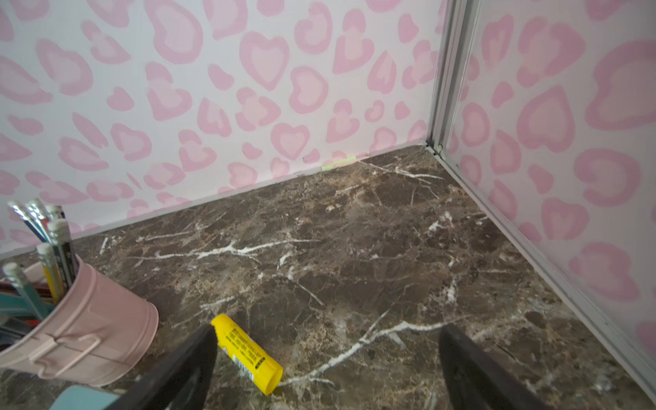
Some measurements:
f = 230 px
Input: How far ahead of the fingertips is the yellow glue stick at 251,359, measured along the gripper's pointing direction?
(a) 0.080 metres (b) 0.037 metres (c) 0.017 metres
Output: (a)
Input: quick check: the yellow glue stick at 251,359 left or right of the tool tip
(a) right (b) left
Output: (b)
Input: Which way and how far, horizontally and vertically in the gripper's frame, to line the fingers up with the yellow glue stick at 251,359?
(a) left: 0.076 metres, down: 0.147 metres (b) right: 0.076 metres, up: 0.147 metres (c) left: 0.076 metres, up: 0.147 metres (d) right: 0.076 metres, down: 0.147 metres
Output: (a)
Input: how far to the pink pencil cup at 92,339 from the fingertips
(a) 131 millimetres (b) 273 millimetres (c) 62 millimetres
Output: (b)
